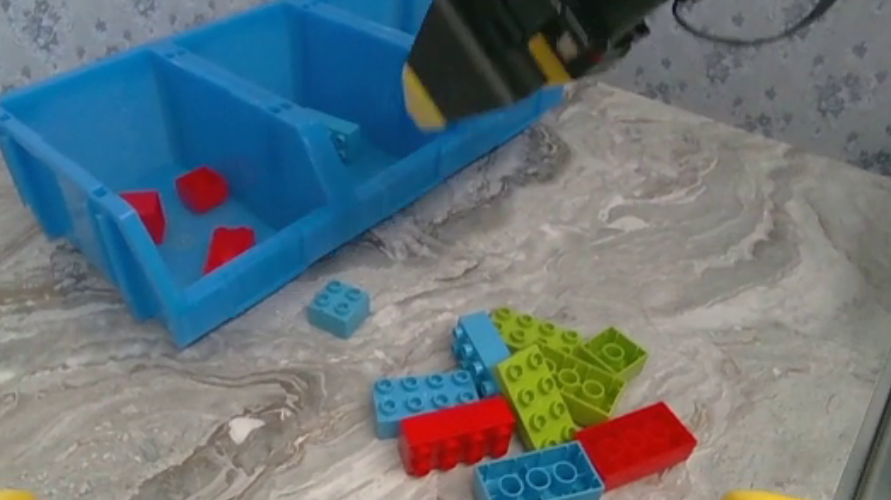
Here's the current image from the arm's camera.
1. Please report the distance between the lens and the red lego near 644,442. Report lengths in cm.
Around 38.2 cm
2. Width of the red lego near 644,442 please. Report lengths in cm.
Around 3.5 cm
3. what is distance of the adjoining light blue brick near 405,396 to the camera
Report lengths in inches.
Around 16.1 in
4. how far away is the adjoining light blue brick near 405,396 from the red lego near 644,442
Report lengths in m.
Around 0.140 m
